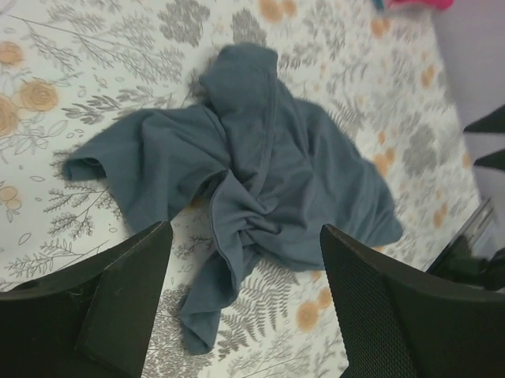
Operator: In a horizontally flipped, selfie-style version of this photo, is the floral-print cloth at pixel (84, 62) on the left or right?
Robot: right
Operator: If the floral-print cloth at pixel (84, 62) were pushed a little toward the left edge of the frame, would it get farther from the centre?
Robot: yes
